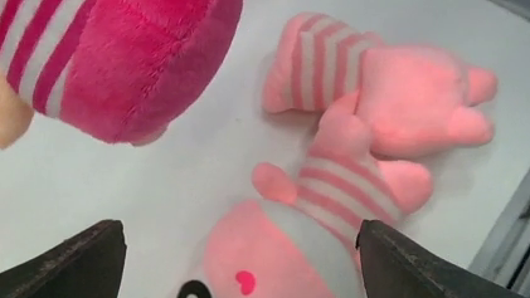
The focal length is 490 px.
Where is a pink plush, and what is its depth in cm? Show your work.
Location: (414, 93)
Edges: (274, 61), (492, 127)
Size in pixels = sqrt((492 - 274)^2 + (127 - 61)^2) = 228 px
True size: about 18.4 cm
Depth = focal length * true size / size in pixels = 490 * 18.4 / 228 = 39.5 cm
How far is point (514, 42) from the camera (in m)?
0.505
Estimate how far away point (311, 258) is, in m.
0.329
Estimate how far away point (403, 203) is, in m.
0.373
